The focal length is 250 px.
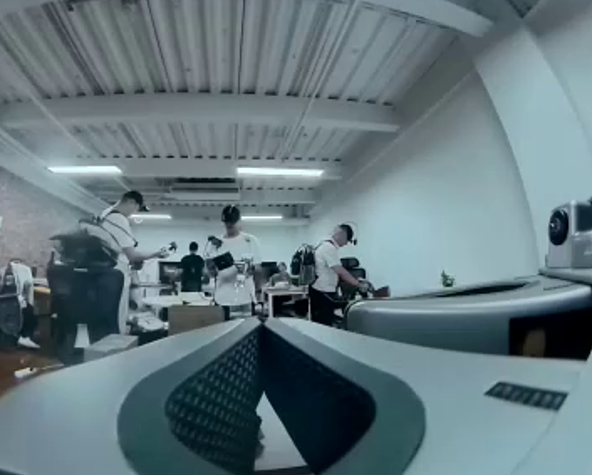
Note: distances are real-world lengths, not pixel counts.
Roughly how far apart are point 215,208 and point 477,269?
172.34 inches

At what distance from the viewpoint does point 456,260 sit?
2506 mm

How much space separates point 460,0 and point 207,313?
8.279 ft

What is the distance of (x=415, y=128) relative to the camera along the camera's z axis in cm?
278.4

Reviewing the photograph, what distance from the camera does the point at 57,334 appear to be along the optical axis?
1.232 meters

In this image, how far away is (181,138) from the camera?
332.3cm

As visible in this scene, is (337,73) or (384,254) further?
(384,254)

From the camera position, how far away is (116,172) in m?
2.893

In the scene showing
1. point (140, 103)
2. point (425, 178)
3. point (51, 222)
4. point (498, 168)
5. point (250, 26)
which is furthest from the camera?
point (51, 222)

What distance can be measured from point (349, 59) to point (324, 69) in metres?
0.544

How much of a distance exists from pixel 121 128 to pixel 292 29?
8.969ft

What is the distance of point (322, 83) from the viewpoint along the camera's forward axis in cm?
246.9

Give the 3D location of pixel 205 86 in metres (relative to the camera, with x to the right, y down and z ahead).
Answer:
(-0.959, -1.606, 2.277)

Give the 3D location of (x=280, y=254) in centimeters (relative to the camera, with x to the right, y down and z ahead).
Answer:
(-28.4, 32.5, 487.3)

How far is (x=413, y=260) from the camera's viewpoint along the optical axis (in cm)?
317.8

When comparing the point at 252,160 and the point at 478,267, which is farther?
the point at 252,160

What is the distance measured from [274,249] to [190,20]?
12.934 feet

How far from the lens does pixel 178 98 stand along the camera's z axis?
2.262 meters

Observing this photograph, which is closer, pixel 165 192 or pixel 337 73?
pixel 337 73

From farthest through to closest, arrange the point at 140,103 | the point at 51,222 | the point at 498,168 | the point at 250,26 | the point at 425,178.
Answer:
the point at 51,222 > the point at 425,178 > the point at 140,103 > the point at 498,168 > the point at 250,26

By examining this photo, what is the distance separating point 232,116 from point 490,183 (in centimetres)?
262.1

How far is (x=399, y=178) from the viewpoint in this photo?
3.241m

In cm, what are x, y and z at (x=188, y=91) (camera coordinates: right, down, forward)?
(-116.4, -157.5, 229.5)
